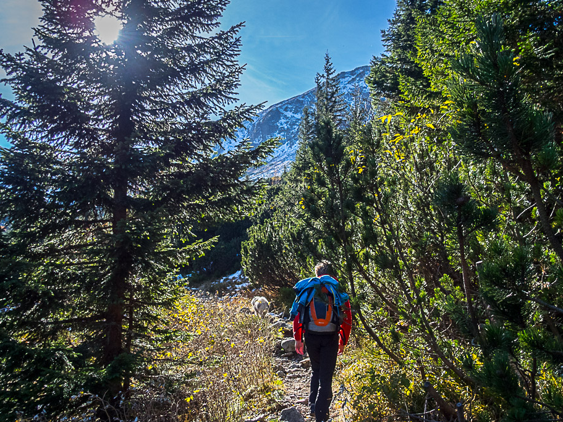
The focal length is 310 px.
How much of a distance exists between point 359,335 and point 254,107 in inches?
153

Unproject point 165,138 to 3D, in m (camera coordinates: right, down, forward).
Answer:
(-1.68, -1.05, 4.74)

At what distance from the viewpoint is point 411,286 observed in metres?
2.72

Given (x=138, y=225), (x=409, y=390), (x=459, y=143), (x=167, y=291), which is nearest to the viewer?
(x=459, y=143)

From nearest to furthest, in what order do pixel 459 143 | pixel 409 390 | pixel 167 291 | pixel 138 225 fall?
pixel 459 143
pixel 409 390
pixel 138 225
pixel 167 291

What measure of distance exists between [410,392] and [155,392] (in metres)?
2.94

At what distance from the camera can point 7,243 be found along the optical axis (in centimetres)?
363

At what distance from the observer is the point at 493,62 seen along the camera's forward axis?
1.21 metres

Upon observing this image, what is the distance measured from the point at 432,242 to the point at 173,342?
15.0 ft

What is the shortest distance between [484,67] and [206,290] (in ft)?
49.6

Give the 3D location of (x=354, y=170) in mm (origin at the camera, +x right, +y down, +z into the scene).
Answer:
(723, -385, 2949)

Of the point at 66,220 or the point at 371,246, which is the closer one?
the point at 371,246

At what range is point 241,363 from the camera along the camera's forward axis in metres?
4.93

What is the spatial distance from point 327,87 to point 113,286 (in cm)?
2531

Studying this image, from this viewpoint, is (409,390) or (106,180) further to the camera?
(106,180)

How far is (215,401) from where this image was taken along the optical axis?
3827mm

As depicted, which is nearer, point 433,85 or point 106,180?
point 433,85

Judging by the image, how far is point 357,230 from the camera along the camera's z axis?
2921mm

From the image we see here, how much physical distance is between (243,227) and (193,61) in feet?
50.0

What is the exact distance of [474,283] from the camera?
129 inches

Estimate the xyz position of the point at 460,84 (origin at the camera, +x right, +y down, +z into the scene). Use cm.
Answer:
(83, -58, 136)

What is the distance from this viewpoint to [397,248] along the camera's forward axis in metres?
2.94

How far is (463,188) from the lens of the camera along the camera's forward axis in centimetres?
160
